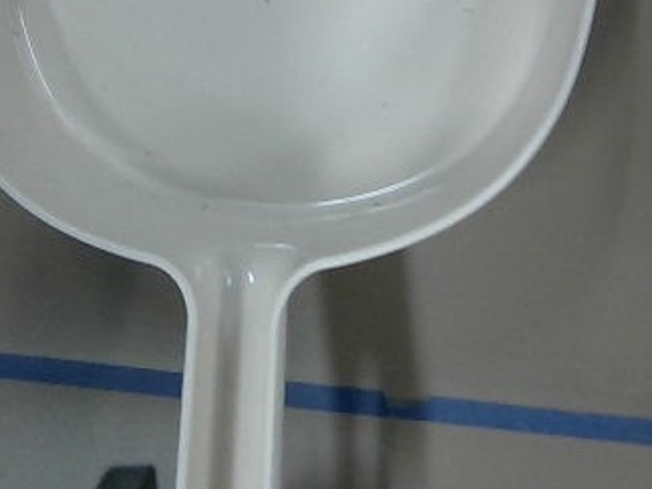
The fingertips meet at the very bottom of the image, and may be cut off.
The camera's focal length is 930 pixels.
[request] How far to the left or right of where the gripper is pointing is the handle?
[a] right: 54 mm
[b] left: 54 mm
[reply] b
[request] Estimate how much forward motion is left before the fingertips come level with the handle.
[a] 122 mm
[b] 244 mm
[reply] a
